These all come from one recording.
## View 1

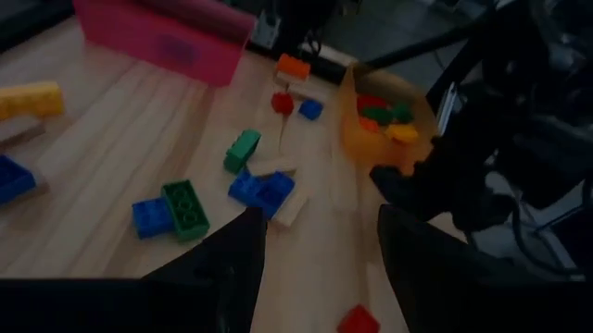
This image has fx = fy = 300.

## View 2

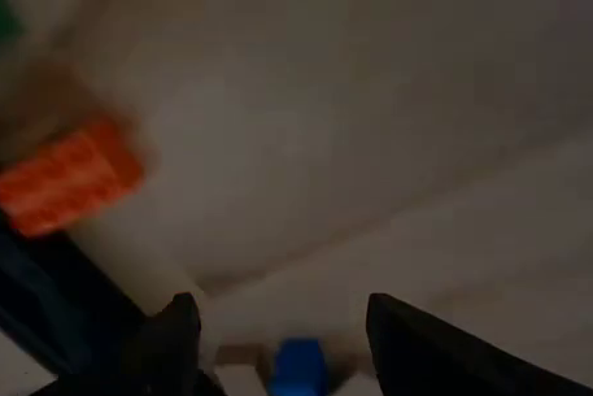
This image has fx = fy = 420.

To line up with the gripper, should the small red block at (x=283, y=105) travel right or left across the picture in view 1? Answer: right
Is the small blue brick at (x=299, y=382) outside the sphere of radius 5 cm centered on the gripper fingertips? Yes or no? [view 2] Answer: Yes
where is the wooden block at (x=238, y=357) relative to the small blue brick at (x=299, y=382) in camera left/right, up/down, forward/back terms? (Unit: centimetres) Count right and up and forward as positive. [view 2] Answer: [-3.1, +0.4, +2.9]
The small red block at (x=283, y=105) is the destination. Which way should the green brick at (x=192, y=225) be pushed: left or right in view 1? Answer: right
